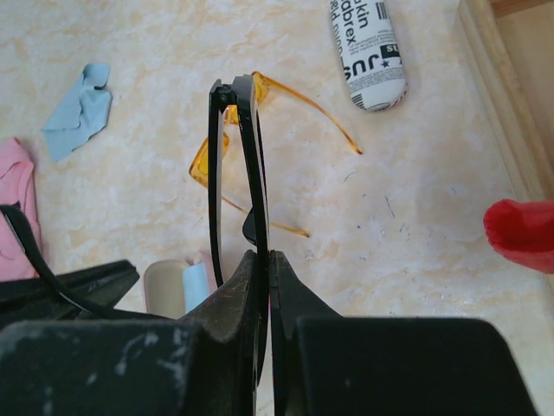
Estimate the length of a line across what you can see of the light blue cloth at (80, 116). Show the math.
Real span ≈ 14.8 cm
Opposite edges: (51, 158), (108, 78)
Apparent span = √((108 − 51)² + (158 − 78)²) = 98 px
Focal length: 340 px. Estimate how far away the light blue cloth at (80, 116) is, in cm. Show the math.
Distance = focal length × real span / apparent span = 340 × 14.8 / 98 = 51.3 cm
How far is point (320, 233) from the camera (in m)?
0.378
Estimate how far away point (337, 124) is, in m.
0.396
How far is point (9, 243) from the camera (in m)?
0.475
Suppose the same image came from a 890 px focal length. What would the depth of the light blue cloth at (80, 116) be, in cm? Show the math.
Distance = focal length × real span / apparent span = 890 × 14.8 / 98 = 134.4 cm
